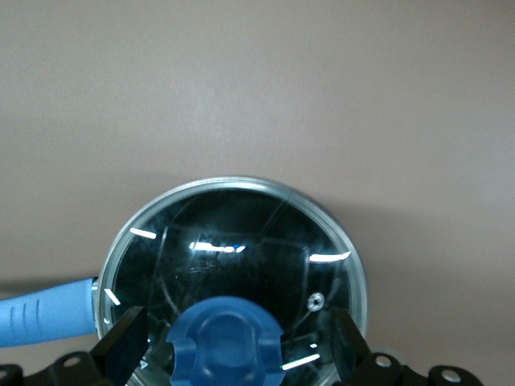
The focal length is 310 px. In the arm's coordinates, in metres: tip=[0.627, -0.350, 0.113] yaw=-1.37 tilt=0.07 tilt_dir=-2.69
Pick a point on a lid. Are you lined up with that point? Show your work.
Lid: at (244, 237)
Going straight down, the gripper lands at: (240, 314)
Offset right in the image ~ 0.001 m
Offset up in the image ~ 0.024 m
Image right, in the arm's axes = (cos(yaw), sin(yaw)) = (cos(-1.37), sin(-1.37)) = (0.199, -0.980)
Image up, in the arm's axes = (-sin(yaw), cos(yaw)) = (0.980, 0.199)
Move = offset right * image right + offset up * image up = 0.001 * (0.199, -0.980) + 0.024 * (0.980, 0.199) = (0.024, 0.004) m
New position = tip + move = (0.627, -0.350) + (0.024, 0.004) = (0.651, -0.346) m
Distance to move = sqrt(0.024**2 + 0.004**2) = 0.024 m
Lined up (within 0.02 m)? 0.024 >= 0.02, so no
